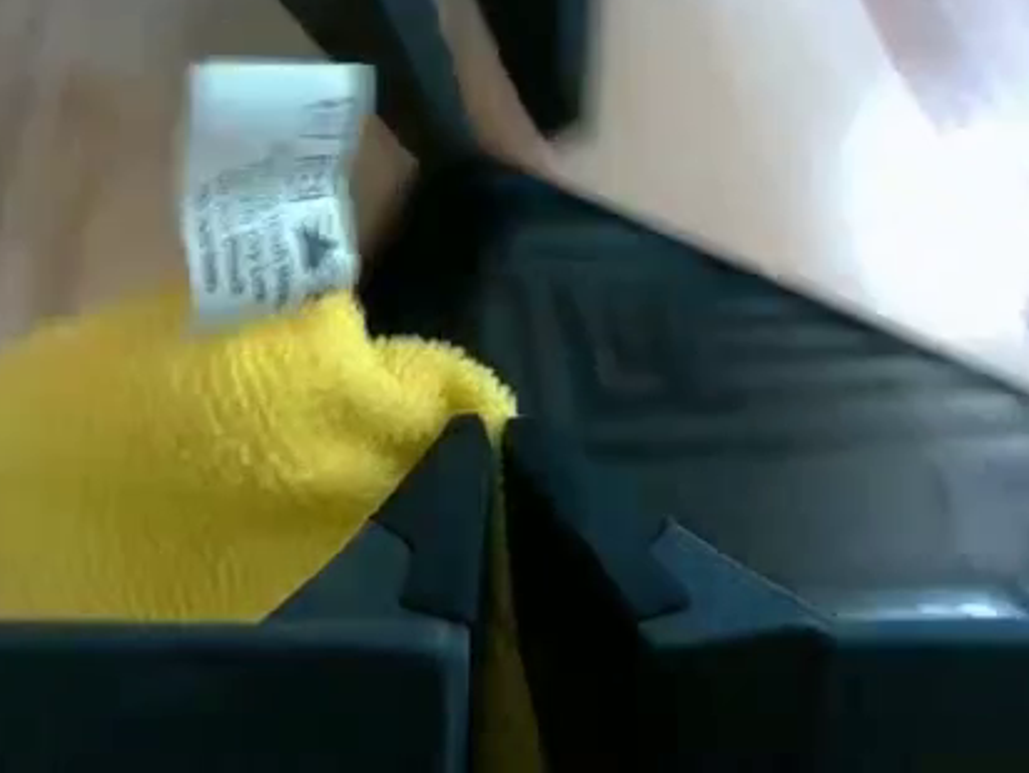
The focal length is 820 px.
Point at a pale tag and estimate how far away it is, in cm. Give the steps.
Pixel: (275, 110)
Endpoints: (263, 315), (283, 64)
Apparent span = √((283 − 263)² + (315 − 64)²) = 252 px
True span ≈ 3.5 cm
Distance from the camera = focal length × true span ÷ apparent span = 820 × 3.5 ÷ 252 = 11.4 cm
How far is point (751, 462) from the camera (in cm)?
12.8
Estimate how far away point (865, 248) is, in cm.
15.8
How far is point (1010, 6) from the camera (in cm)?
20.7
